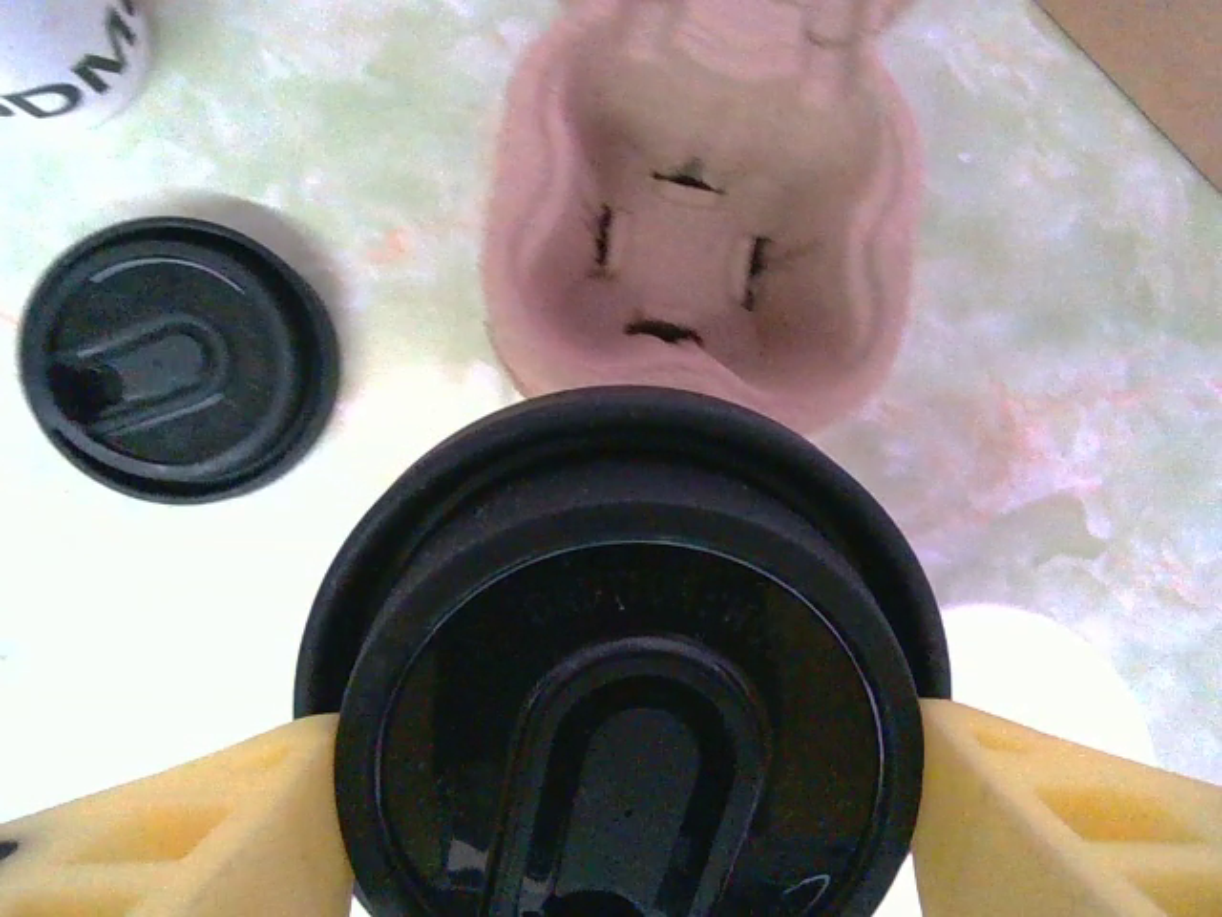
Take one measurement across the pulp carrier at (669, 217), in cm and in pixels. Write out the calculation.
Actual span ~ 10.6 cm
Opposite edges: (485, 217), (915, 217)
Apparent span = 915 - 485 = 430 px
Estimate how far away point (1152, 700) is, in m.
0.297
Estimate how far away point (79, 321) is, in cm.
21.3
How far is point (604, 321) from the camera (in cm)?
21.4
